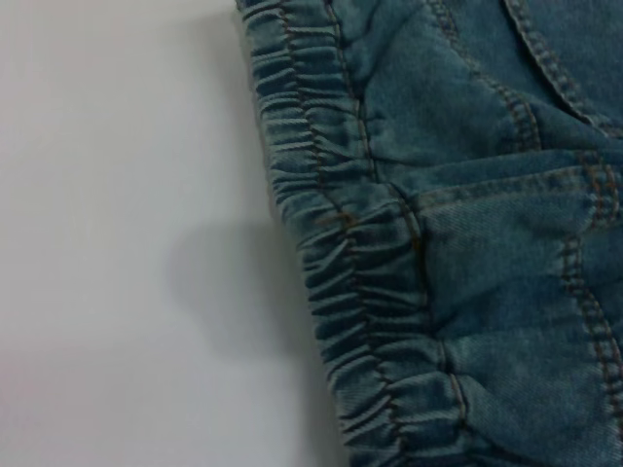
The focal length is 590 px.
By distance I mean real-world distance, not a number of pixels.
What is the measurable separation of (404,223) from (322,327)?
0.162 ft

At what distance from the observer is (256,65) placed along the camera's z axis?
0.826 ft

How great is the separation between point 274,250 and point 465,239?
7.4 cm

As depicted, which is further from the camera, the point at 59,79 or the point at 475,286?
the point at 59,79

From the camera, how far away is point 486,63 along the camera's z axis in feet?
0.88

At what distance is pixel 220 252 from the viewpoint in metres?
0.23

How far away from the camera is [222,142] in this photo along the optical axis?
9.98 inches

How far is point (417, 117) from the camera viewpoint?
0.810 feet

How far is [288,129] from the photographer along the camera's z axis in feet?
0.80

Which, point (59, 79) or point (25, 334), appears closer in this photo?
point (25, 334)

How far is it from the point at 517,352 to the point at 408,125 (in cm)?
9.9

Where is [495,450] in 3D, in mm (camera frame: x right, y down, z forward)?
(64, 72, 200)

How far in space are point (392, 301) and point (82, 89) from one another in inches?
6.36

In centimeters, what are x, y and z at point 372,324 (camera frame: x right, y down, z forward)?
(2.4, 3.2, 21.4)

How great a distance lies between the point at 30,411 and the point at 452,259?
158 millimetres

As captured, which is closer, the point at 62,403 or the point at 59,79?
the point at 62,403

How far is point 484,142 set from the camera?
24.1 cm

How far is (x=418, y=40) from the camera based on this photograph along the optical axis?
261 mm

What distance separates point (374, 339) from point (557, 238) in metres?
0.08

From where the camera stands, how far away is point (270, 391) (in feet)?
0.70

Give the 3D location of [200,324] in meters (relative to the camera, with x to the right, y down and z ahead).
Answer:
(-0.039, 0.033, 0.222)
